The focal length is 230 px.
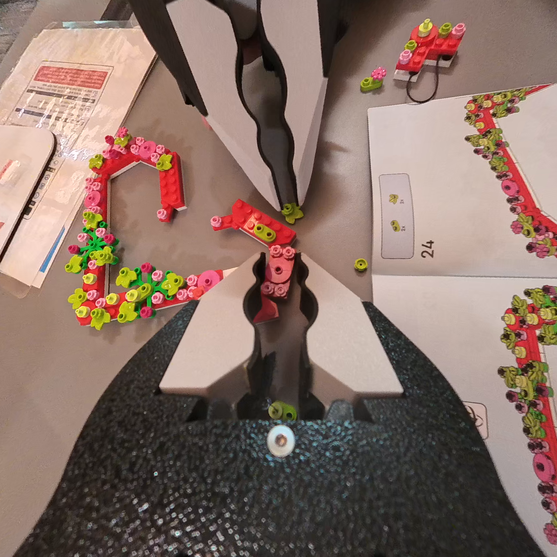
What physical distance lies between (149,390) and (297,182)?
0.125 metres

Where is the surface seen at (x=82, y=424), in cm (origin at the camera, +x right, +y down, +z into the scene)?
(-13.5, 10.1, 16.1)

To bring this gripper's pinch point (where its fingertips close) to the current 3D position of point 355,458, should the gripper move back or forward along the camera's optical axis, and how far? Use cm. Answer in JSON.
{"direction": "back", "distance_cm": 10.5}

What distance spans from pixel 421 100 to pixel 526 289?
0.457 ft

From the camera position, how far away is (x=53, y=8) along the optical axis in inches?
12.20

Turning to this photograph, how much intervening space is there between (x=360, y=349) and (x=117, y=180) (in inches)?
9.62

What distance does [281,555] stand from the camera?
0.036 meters

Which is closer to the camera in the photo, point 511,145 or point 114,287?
point 511,145

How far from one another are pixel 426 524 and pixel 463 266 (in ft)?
0.421

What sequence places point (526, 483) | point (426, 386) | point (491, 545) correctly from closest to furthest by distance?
point (491, 545)
point (426, 386)
point (526, 483)

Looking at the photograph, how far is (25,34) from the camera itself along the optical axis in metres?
0.310

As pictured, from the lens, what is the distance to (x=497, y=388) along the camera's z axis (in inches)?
4.51

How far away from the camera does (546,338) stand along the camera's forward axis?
0.376ft

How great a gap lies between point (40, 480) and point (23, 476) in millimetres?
16

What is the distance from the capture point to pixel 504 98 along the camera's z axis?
148mm

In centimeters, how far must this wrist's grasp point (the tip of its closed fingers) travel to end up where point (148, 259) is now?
10.6

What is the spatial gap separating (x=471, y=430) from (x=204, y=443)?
0.201 feet

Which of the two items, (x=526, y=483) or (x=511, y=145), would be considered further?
(x=511, y=145)

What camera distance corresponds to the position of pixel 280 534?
0.038 metres

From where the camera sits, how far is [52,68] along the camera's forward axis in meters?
0.272

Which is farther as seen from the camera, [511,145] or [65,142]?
[65,142]

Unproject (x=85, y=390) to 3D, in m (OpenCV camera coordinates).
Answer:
(-0.138, 0.080, 0.167)

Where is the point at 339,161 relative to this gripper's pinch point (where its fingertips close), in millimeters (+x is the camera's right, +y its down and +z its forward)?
(43, -68, 13)

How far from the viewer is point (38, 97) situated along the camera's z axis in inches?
10.49

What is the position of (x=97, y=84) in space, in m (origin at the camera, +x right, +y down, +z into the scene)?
(-0.191, -0.204, 0.246)

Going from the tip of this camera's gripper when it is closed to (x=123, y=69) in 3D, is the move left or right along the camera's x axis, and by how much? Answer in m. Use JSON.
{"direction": "left", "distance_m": 0.160}

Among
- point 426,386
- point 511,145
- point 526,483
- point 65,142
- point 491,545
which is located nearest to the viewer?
point 491,545
